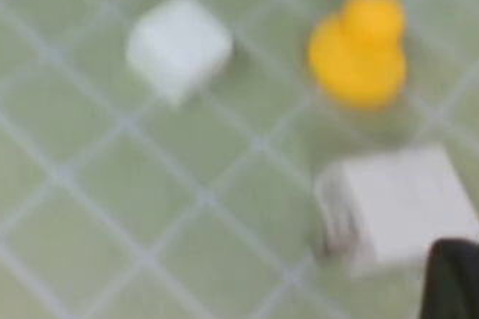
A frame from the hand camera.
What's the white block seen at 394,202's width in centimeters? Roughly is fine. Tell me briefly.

Around 6cm across.

